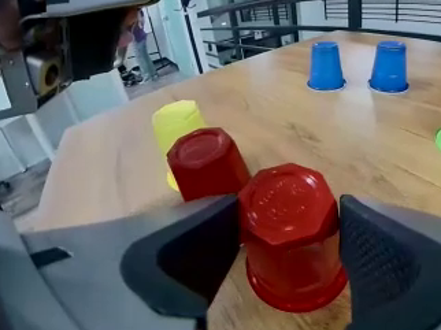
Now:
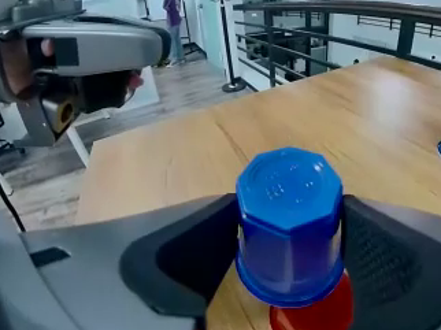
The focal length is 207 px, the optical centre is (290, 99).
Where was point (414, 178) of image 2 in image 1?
[341, 106]
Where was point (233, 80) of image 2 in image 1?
hidden
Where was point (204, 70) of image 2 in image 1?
[176, 79]
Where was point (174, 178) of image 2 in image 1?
[130, 136]
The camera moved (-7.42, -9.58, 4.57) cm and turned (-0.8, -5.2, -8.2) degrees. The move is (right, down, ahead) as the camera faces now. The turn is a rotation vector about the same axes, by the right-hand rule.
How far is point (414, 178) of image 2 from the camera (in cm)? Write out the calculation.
In image 1: (341, 106)
Lens distortion: too large to triangulate
Estimated depth ≈ 26.5 cm
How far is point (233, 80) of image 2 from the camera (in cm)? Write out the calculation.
In image 1: hidden, so can't triangulate
Estimated depth ≈ 250.5 cm
